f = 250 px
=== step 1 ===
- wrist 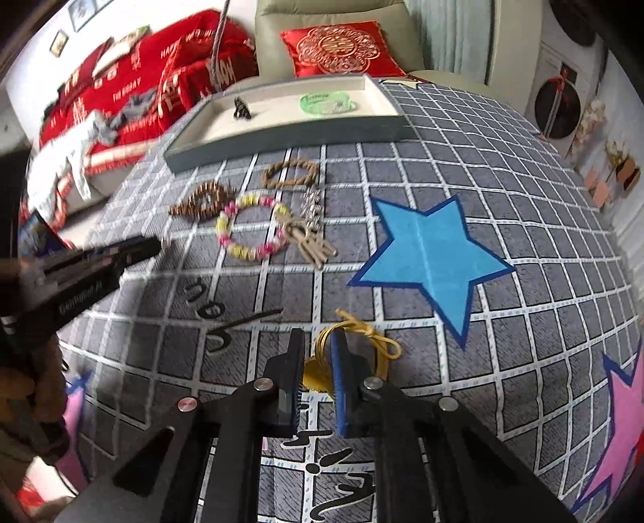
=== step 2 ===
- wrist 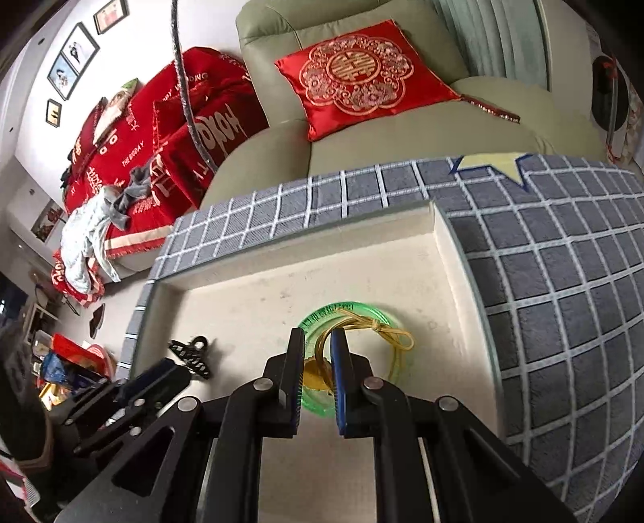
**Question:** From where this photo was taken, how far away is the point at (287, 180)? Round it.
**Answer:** Roughly 0.45m

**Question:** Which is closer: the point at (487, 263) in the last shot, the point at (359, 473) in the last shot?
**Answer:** The point at (359, 473) in the last shot

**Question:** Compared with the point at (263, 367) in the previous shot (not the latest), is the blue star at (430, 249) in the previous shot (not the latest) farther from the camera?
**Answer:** Yes

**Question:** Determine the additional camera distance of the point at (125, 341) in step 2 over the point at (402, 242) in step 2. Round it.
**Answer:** Roughly 0.08m

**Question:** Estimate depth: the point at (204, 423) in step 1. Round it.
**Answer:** Roughly 0.06m

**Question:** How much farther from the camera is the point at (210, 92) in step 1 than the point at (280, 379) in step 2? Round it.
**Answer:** 0.61m

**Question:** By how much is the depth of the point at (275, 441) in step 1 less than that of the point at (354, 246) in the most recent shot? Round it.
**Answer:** 0.08m

